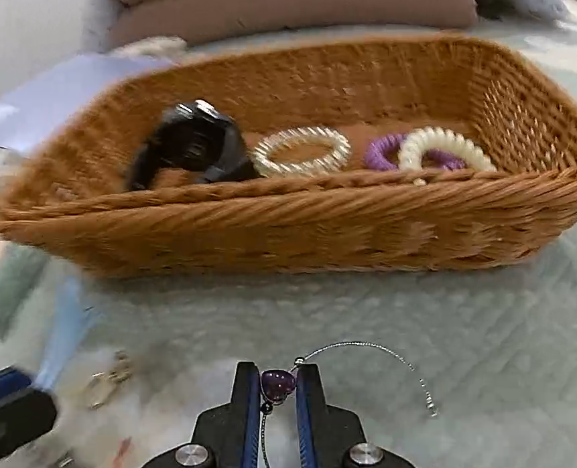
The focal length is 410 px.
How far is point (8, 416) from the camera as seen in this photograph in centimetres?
10.5

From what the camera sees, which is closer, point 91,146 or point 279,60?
point 91,146

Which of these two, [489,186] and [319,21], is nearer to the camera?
[489,186]

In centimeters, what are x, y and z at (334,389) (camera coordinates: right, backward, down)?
(1.7, -14.1, 5.6)

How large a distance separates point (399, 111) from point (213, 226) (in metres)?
0.187

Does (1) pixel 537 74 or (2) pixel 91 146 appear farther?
(2) pixel 91 146

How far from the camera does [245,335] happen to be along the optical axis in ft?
0.545

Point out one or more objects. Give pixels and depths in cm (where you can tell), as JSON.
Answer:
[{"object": "clear coil band", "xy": [302, 152]}, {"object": "thin wire bangle", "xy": [279, 386]}, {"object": "basket", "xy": [311, 233]}, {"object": "watch", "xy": [195, 149], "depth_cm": 21.5}]

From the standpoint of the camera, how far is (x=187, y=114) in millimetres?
202

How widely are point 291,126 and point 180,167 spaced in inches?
3.77

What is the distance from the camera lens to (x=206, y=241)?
16.0 centimetres

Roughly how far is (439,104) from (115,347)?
246 millimetres

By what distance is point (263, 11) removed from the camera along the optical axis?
0.571 meters

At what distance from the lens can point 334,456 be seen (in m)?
0.078

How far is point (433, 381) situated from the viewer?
0.136m

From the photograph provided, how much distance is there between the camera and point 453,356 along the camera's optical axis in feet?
0.465

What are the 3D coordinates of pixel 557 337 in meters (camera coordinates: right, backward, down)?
(0.109, -0.137, 0.039)

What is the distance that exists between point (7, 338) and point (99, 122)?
153 mm
